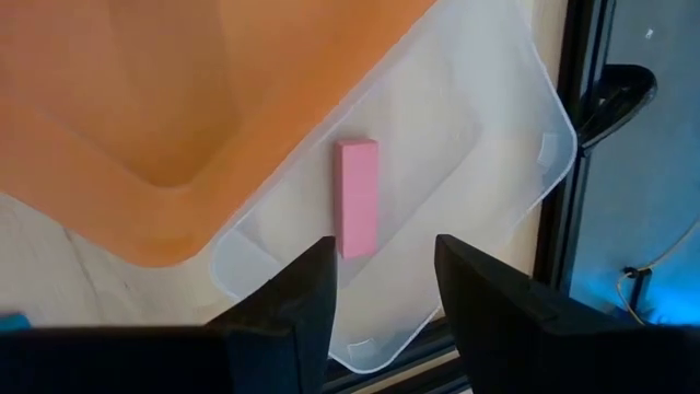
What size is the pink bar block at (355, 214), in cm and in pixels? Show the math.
Actual span ~ 7.9 cm
Opposite edges: (355, 138), (355, 258)
Span in the image = 258 - 138 = 120 px
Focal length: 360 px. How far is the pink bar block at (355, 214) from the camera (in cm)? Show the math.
Distance = focal length * actual span / span in the image = 360 * 7.9 / 120 = 23.7 cm
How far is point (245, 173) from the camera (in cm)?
16.4
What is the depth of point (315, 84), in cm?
18.8
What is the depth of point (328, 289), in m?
0.087
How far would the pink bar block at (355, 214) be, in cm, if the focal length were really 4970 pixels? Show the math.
Distance = focal length * actual span / span in the image = 4970 * 7.9 / 120 = 327.2 cm
